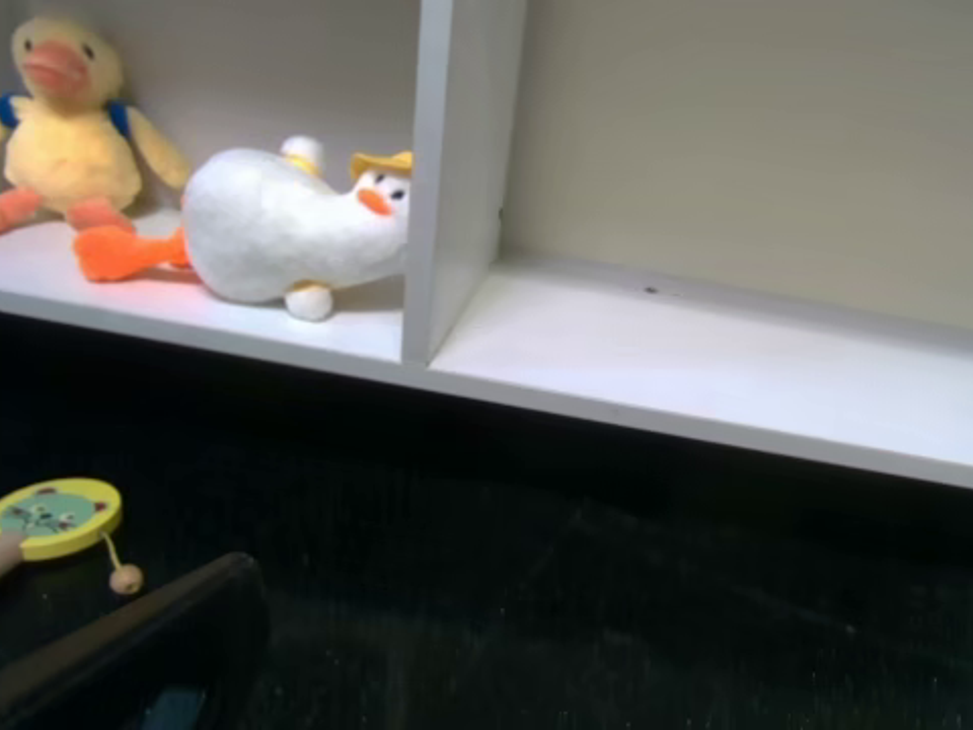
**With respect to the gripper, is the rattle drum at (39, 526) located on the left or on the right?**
My answer: left.

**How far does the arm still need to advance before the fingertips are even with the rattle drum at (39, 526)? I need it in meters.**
It's 0.143 meters.

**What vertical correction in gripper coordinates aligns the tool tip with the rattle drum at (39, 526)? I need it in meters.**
Move the gripper 0.122 meters down.

